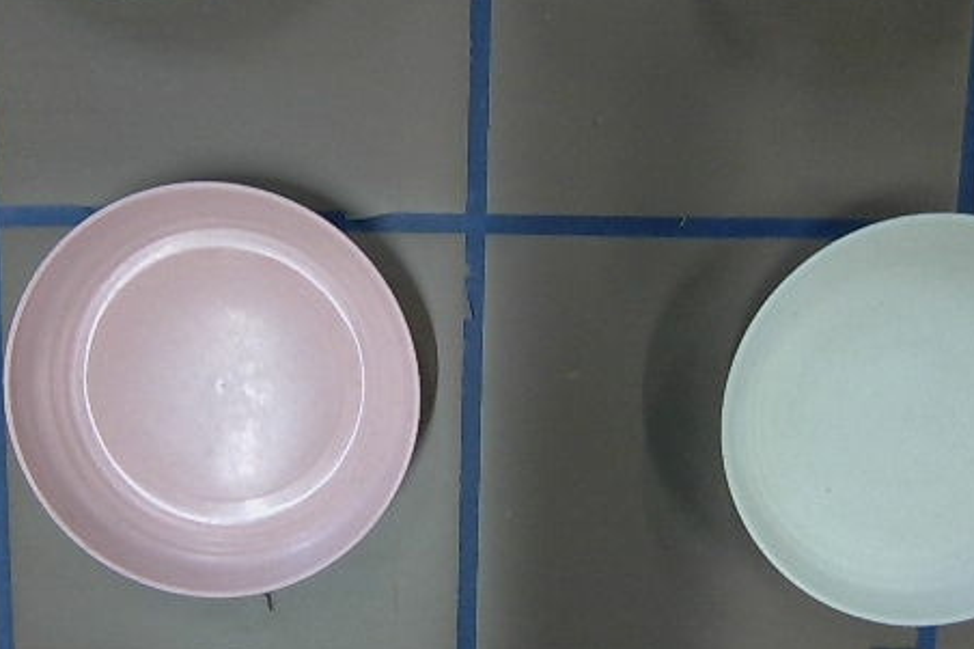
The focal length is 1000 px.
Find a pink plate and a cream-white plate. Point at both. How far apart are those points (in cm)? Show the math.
Pink plate: pixel (214, 363), depth ≈ 50.7 cm
Cream-white plate: pixel (931, 389), depth ≈ 50.1 cm
Difference in the image plane ≈ 36.1 cm
Depth difference = 50.7 - 50.1 = 0.6 cm
Distance = √(difference in the image plane² + depth difference²) = √(36.1² + 0.6²) = 36.1 cm
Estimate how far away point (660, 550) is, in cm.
52.0
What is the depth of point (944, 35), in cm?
48.8
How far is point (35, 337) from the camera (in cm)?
50.2
